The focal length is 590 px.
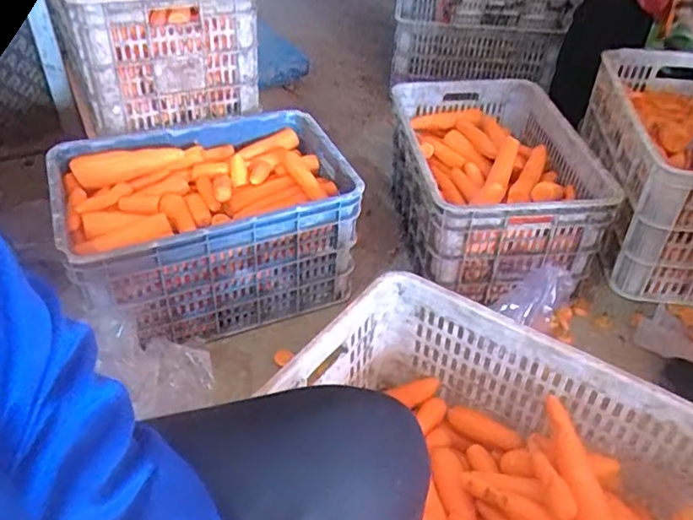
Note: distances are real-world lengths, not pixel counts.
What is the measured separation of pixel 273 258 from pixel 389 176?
0.60 metres

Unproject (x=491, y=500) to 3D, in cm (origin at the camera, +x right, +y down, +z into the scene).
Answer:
(19.0, 31.5, 77.2)

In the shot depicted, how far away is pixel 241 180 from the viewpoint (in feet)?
3.85

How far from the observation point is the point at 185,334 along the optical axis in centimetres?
110.6

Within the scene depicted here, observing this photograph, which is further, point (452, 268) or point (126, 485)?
point (452, 268)

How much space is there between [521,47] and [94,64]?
4.249 feet

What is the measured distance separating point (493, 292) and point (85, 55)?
3.018ft

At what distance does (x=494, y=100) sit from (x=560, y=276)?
593 mm

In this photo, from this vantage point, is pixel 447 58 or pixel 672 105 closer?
pixel 672 105

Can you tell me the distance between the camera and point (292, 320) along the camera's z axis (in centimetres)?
118.4

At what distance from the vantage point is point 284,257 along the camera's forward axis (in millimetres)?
1102

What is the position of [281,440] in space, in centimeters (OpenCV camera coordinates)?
(-4.8, 13.2, 43.2)

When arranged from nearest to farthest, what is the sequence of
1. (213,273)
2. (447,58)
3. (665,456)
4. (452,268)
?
(665,456) → (213,273) → (452,268) → (447,58)

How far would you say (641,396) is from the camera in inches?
29.28

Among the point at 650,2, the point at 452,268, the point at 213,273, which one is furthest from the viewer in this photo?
the point at 650,2

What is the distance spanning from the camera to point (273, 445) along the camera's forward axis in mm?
428

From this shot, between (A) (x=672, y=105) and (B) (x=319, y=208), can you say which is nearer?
(B) (x=319, y=208)

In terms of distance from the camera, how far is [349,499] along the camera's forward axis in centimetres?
40.7

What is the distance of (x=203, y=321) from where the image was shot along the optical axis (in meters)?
1.11

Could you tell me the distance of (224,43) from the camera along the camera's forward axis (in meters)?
1.20

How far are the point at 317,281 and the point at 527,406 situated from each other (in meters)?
0.48

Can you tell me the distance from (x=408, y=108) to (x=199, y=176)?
602 millimetres

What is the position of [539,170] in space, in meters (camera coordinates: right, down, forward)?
(0.445, -0.207, 1.353)
